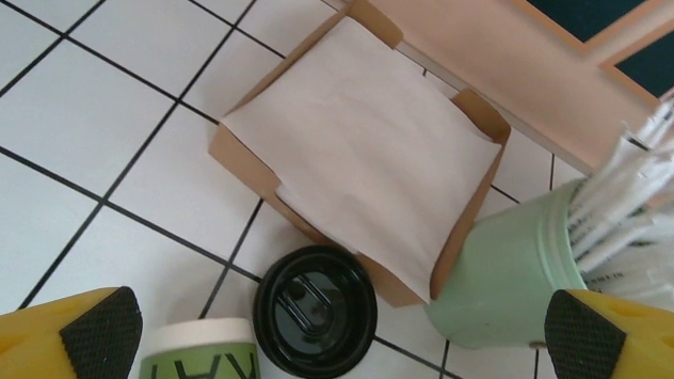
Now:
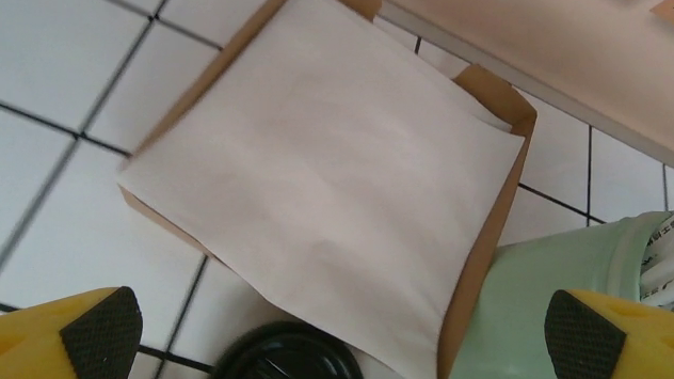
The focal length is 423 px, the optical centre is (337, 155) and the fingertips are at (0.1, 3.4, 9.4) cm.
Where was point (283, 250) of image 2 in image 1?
[325, 194]
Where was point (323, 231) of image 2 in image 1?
[353, 187]
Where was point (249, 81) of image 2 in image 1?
[306, 78]
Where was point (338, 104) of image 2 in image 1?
[367, 102]
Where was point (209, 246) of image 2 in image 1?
[280, 176]
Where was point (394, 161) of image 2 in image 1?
[405, 149]
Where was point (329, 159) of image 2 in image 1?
[359, 140]
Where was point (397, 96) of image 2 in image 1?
[409, 103]
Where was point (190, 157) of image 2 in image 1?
[265, 120]
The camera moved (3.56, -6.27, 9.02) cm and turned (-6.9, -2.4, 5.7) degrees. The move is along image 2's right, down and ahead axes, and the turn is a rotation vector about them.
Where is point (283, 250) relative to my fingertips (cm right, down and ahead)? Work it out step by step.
Same point in image 1: (325, 194)
Lens distortion: small
With the camera's turn undone = (325, 194) rotated by (6.9, 2.4, -5.7) degrees = (344, 143)
Shift in y = 143 - 250 = -107 px
Pixels from centre = 143 - 155 = -12 px
Depth = (focal length * move down - pixels from centre * move ahead) / shift = (423 * (-6.27) - (-12) * 9.02) / (-107) = (-2652.21 - (-108.24)) / (-107) = -2543.97 / (-107) = 23.8 cm
Right of the camera = (x - centre x) * depth / focal length = (283 - 337) * 23.8 / 423 = -3.0 cm
Down from the camera = (y - centre y) * depth / focal length = (250 - 155) * 23.8 / 423 = 5.3 cm
From the fingertips = (right, down, depth) - fingertips = (-3.0, 5.3, 23.8) - (0.1, 3.4, 9.4) = (-3.1, 1.9, 14.4) cm
Is that point where the fingertips would close? no
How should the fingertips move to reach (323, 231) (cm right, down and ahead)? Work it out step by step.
Same point in image 1: (353, 187)
Lens distortion: small
With the camera's turn undone = (353, 187) rotated by (6.9, 2.4, -5.7) degrees = (371, 133)
Shift in y = 133 - 231 = -98 px
Pixels from centre = 133 - 155 = -22 px
Depth = (focal length * move down - pixels from centre * move ahead) / shift = (423 * (-6.27) - (-22) * 9.02) / (-98) = (-2652.21 - (-198.44)) / (-98) = -2453.77 / (-98) = 25.0 cm
Right of the camera = (x - centre x) * depth / focal length = (323 - 337) * 25.0 / 423 = -0.8 cm
Down from the camera = (y - centre y) * depth / focal length = (231 - 155) * 25.0 / 423 = 4.5 cm
From the fingertips = (right, down, depth) - fingertips = (-0.8, 4.5, 25.0) - (0.1, 3.4, 9.4) = (-0.9, 1.1, 15.6) cm
Is that point where the fingertips would close? no
